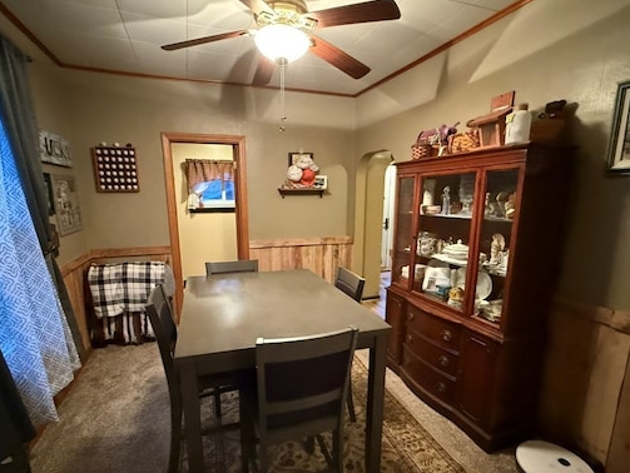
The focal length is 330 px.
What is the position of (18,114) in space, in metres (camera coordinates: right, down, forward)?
(-1.73, -0.70, 1.91)

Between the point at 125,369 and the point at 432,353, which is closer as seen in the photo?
the point at 432,353

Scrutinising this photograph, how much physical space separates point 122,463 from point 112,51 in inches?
115

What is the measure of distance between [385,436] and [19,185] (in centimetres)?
263

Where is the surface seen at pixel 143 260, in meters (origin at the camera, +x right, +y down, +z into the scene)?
(-1.78, 0.27, 3.32)

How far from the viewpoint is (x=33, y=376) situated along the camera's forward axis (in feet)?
5.43

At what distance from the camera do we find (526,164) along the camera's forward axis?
1.64 m

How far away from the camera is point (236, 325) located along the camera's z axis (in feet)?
4.80

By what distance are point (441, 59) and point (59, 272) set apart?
3188 mm

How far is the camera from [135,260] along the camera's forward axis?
3.31 meters

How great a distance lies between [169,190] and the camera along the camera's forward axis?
11.0 ft

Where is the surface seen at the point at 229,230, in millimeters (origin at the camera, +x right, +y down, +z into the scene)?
(-1274, -59, 4836)

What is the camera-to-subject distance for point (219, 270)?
8.21 feet

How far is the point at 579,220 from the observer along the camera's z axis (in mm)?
1770

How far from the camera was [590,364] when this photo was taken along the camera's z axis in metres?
1.70

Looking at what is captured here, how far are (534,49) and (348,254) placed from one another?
8.76 ft

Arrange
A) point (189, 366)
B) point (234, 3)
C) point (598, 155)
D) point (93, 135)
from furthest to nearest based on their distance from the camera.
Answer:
point (93, 135) → point (234, 3) → point (598, 155) → point (189, 366)

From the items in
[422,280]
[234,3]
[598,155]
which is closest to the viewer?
[598,155]

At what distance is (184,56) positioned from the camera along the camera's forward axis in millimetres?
2773

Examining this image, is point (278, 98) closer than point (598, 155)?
No

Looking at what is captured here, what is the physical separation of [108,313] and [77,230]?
798mm

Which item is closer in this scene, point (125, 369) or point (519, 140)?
point (519, 140)

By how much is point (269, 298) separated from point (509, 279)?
129cm
